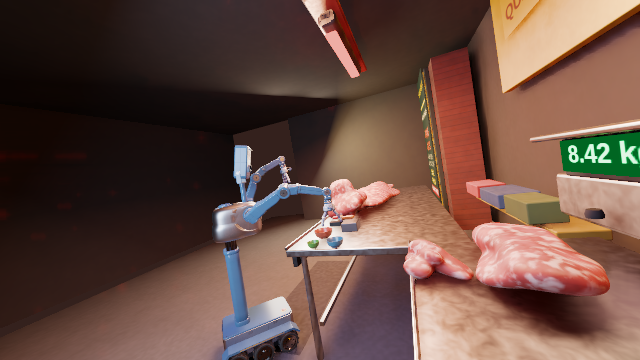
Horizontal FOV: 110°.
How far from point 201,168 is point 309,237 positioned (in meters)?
5.765

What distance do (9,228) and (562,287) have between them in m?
5.827

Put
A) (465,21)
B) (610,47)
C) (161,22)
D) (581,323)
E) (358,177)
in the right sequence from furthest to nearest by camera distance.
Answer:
(358,177) → (465,21) → (161,22) → (610,47) → (581,323)

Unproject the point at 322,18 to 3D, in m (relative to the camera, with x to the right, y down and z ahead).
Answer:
(0.023, -1.480, 2.064)

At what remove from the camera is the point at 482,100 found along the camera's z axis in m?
3.712

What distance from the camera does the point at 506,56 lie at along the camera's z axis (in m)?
2.437

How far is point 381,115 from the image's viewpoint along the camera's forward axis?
594.6 cm

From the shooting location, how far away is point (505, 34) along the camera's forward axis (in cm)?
231.8

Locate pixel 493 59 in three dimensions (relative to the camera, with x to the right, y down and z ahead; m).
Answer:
(2.388, -1.658, 3.099)

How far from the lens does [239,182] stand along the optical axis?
6.083ft

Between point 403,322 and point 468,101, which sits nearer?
point 403,322

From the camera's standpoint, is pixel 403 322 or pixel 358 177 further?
pixel 358 177

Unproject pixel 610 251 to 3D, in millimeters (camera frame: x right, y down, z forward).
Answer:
(1200, 295, 931)

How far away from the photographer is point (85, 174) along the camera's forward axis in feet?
13.567

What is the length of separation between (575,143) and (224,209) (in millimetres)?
2017

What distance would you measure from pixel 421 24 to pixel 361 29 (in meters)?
0.873

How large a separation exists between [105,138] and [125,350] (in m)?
4.152

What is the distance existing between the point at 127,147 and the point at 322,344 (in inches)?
216.78

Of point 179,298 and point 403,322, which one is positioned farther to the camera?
point 179,298

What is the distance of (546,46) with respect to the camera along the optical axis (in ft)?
5.917

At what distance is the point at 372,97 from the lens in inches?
235.60

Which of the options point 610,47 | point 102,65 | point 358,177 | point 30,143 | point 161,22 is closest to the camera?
point 610,47

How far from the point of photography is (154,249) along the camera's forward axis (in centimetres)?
503.7
